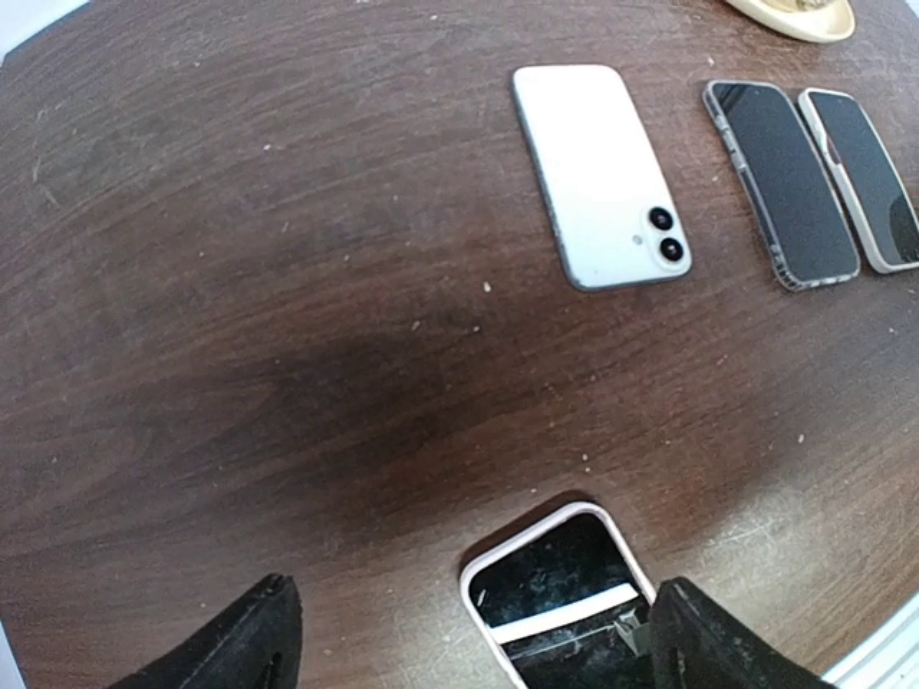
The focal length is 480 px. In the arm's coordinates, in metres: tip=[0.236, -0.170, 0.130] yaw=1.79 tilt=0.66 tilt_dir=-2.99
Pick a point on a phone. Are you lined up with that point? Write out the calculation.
Phone: pixel (618, 226)
Going straight down, the gripper lands at: (462, 536)
Gap right in the image ≈ 0.078 m
Gap up in the image ≈ 0.152 m
Image right, in the arm's axes = (cos(yaw), sin(yaw)) = (cos(1.79), sin(1.79)) = (-0.217, 0.976)
Image up, in the arm's axes = (-sin(yaw), cos(yaw)) = (-0.976, -0.217)
Move = gap right * image right + gap up * image up = 0.078 * (-0.217, 0.976) + 0.152 * (-0.976, -0.217) = (-0.165, 0.043) m
Goal = tip + move = (0.236, -0.170) + (-0.165, 0.043) = (0.071, -0.127) m
Distance to move = sqrt((-0.165)^2 + 0.043^2) = 0.171 m
Lined up (within 0.02 m)? 0.171 >= 0.02, so no
